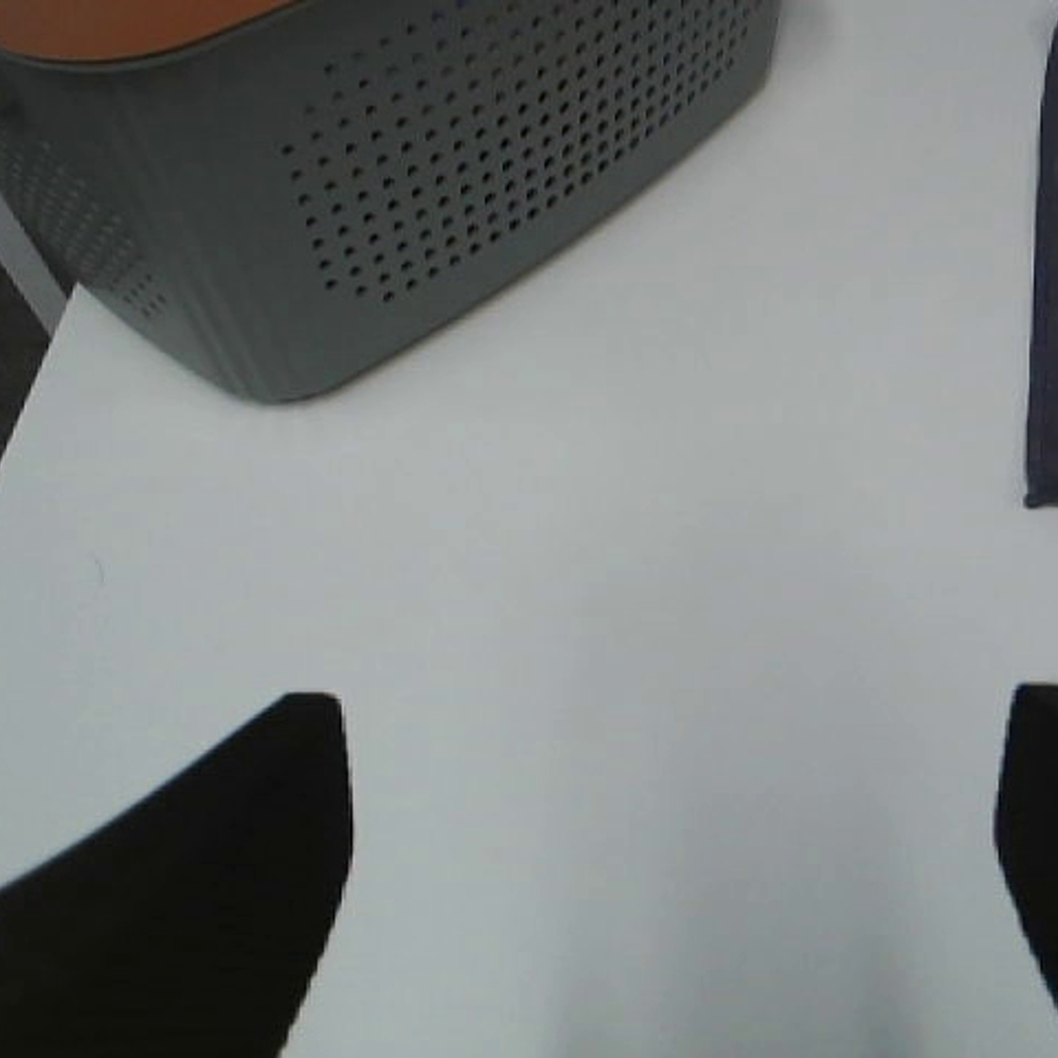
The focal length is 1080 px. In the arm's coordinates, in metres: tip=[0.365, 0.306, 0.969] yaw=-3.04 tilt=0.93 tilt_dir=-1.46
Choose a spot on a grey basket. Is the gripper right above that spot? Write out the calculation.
Grey basket: pixel (292, 192)
Spot straight below the gripper: (665, 1028)
Offset right in the picture ≈ -0.125 m
Offset up in the picture ≈ 0.238 m
Picture right, in the arm's axes = (cos(yaw), sin(yaw)) = (cos(-3.04), sin(-3.04)) = (-0.995, -0.101)
Picture up, in the arm's axes = (-sin(yaw), cos(yaw)) = (0.101, -0.995)
Move = offset right × picture right + offset up × picture up = -0.125 × (-0.995, -0.101) + 0.238 × (0.101, -0.995) = (0.148, -0.224) m
New position = tip + move = (0.365, 0.306) + (0.148, -0.224) = (0.513, 0.082) m
Length of the move = √(0.148² + (-0.224)²) = 0.268 m
Lined up (within 0.02 m)? 0.268 ≥ 0.02, so no
